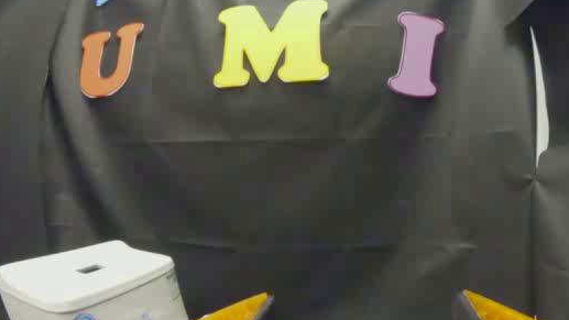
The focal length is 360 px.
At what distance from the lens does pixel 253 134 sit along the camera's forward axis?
1133 millimetres

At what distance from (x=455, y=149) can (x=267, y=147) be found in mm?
573

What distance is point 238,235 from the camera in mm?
1161

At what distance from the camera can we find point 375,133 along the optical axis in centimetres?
103.4

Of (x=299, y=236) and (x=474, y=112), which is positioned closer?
(x=474, y=112)

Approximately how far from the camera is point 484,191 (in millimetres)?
873

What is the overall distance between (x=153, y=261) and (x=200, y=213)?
1.685 feet

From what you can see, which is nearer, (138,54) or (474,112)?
(474,112)

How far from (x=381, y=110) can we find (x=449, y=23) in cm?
39.3

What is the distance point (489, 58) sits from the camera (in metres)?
0.857

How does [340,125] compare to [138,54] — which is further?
[138,54]

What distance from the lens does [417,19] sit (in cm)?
96.4

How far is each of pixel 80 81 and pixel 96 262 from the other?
3.621 ft

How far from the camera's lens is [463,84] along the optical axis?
935 millimetres

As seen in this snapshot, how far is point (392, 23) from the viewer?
39.34 inches

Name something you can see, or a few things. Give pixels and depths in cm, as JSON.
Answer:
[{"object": "tank", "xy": [90, 299], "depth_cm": 46.8}]

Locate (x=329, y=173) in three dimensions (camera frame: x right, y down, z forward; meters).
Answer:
(0.135, 0.046, 1.069)

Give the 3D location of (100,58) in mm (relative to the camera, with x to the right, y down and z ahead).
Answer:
(-837, -487, 1339)
